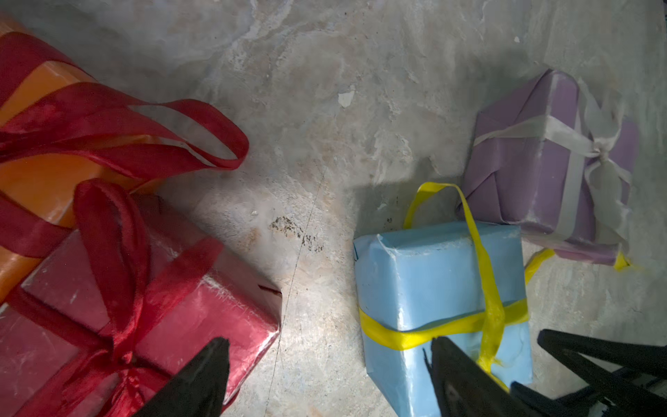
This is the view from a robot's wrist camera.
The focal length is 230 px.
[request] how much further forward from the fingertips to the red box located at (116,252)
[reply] 43 mm.
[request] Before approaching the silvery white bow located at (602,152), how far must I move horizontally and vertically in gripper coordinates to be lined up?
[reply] Right: 261 mm / up: 36 mm.
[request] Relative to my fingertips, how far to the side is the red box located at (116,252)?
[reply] Left: 117 mm.
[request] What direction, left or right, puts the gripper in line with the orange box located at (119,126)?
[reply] Left.
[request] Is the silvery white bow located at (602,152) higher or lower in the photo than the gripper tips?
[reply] Higher.
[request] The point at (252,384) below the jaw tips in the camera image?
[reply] Yes.
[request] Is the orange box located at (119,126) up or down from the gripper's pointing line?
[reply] Up.
